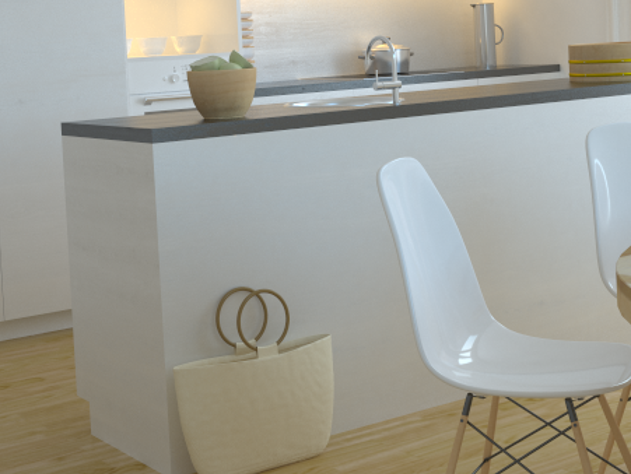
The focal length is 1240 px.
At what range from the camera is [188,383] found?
10.9ft

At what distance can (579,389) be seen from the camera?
95.8 inches

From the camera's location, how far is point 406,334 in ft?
12.7

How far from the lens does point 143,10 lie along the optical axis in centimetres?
585

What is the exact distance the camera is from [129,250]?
11.5 feet

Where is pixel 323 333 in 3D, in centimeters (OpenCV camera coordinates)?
(2, 28, 369)

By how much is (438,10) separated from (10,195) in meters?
2.95

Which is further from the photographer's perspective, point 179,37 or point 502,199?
point 179,37

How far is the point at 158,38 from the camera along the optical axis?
5547 mm

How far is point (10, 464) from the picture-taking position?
11.9ft

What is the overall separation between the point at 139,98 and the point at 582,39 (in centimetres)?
255

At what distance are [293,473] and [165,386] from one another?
416 mm

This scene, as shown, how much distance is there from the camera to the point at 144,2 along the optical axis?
5.85 metres

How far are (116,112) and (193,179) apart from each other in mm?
1917

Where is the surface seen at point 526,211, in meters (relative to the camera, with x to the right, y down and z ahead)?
(0.70, -0.09, 4.12)

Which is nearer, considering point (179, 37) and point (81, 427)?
point (81, 427)

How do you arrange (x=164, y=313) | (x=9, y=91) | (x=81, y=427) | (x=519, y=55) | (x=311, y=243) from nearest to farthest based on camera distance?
(x=164, y=313), (x=311, y=243), (x=81, y=427), (x=9, y=91), (x=519, y=55)

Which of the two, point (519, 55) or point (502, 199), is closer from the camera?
point (502, 199)

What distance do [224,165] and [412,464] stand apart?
37.7 inches

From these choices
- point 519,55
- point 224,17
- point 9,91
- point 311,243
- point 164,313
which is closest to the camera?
point 164,313

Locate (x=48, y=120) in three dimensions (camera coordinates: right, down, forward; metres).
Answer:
(-1.09, -0.47, 5.02)

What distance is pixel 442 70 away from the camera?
664 centimetres

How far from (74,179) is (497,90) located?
1.53 metres
